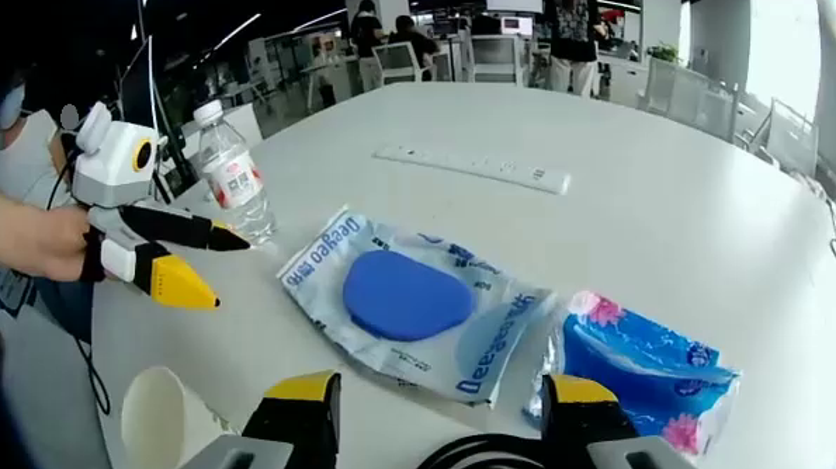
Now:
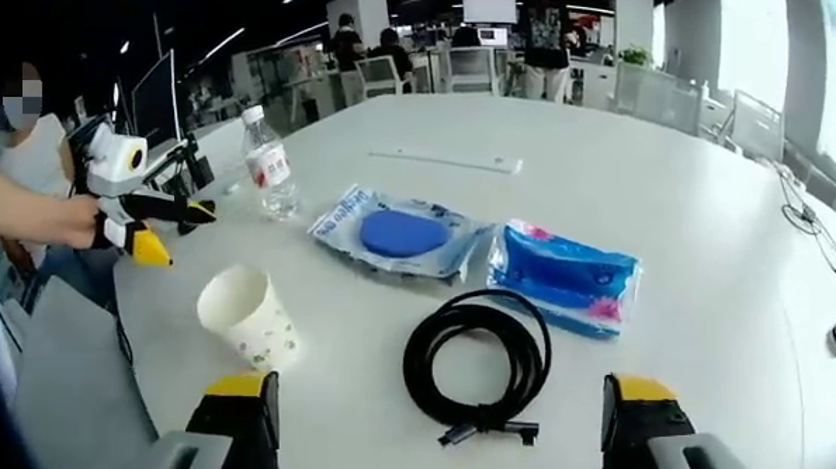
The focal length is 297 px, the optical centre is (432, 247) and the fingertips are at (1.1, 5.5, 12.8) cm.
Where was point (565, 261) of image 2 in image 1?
[649, 376]
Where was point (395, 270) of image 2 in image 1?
[387, 372]
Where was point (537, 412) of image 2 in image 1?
out of view
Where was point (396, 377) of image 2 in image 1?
out of view
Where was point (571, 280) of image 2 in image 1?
[647, 393]
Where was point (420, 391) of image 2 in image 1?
out of view
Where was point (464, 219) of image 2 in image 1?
[497, 277]
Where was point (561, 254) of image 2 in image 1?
[643, 364]
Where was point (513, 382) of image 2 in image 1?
out of view
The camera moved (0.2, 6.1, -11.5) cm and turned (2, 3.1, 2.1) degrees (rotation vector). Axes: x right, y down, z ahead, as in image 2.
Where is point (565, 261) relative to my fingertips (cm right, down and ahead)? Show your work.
Same point in image 1: (649, 376)
Lens distortion: too large to triangulate
Depth by eye ~ 24.2 cm
Right of the camera ~ 11.6 cm
Down from the camera ~ 1.3 cm
Offset = (right, down, depth) - fingertips = (11.6, 1.3, 24.2) - (1.1, 5.5, 12.8) = (10.5, -4.2, 11.4) cm
Between the fingers? no
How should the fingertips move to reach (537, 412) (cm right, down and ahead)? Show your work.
Same point in image 1: out of view, so can't triangulate
Depth by eye ~ 17.6 cm
Right of the camera ~ 7.3 cm
Down from the camera ~ 11.6 cm
Offset = (right, down, depth) - fingertips = (7.3, 11.6, 17.6) - (1.1, 5.5, 12.8) = (6.2, 6.1, 4.8) cm
Between the fingers? no
